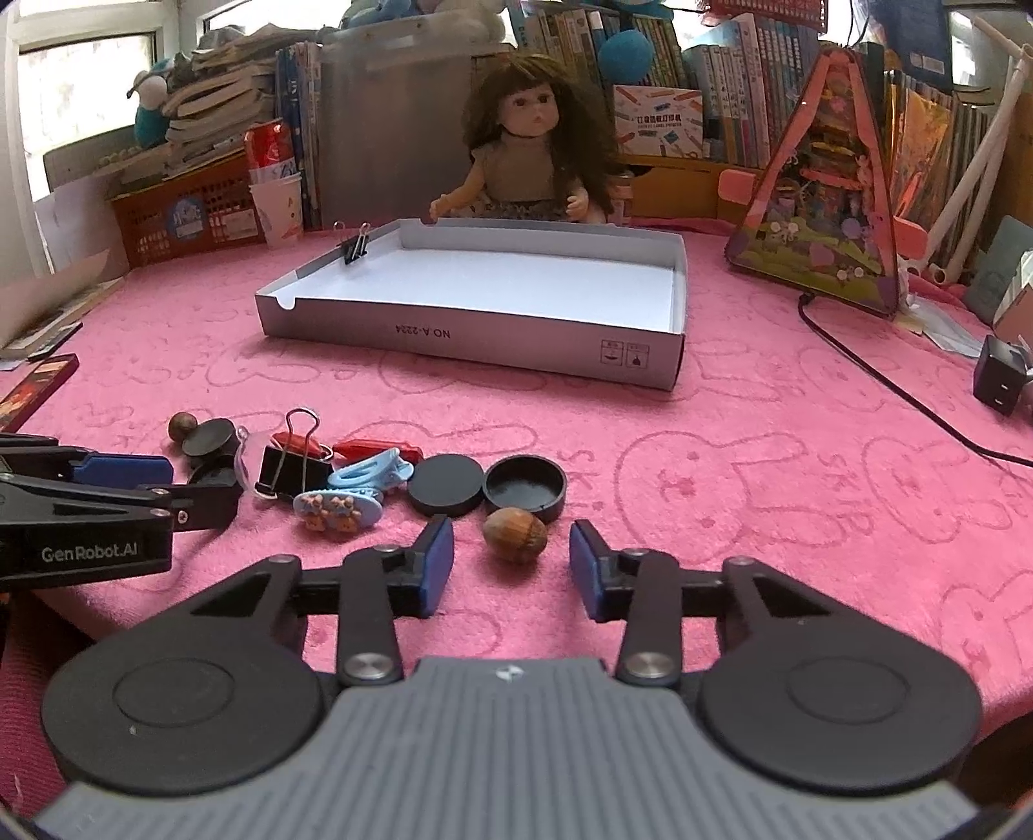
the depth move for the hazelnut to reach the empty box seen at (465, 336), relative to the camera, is farther
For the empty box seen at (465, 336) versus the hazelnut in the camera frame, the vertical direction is up.
